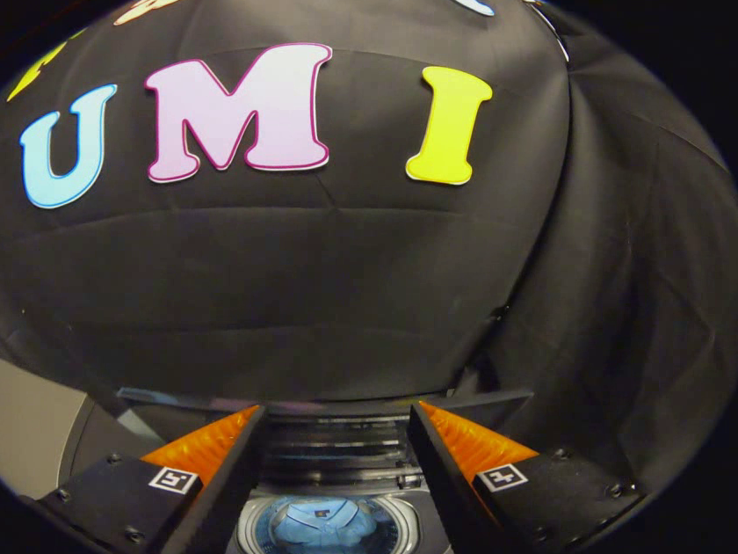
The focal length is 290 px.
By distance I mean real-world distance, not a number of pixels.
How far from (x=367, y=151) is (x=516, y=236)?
0.45m

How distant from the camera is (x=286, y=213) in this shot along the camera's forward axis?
21.26 inches

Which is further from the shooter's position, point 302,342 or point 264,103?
point 302,342

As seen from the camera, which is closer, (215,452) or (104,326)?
(215,452)

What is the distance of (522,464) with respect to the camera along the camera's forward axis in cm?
6.7

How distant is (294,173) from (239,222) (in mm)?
158

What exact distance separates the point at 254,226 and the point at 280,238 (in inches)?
2.46

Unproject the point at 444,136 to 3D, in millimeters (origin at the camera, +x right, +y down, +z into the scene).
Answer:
(159, -326, 505)

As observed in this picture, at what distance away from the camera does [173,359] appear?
2.264ft

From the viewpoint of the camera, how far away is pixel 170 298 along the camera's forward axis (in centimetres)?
58.2

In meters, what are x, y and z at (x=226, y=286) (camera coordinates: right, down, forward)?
(-0.325, 0.020, 0.602)

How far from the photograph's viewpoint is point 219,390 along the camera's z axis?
2.655 feet

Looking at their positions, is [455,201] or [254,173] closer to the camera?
[254,173]

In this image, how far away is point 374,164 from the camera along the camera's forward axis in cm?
51.7

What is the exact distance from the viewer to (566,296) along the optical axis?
2.036 feet

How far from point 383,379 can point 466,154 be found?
0.81 metres

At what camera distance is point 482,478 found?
0.06m
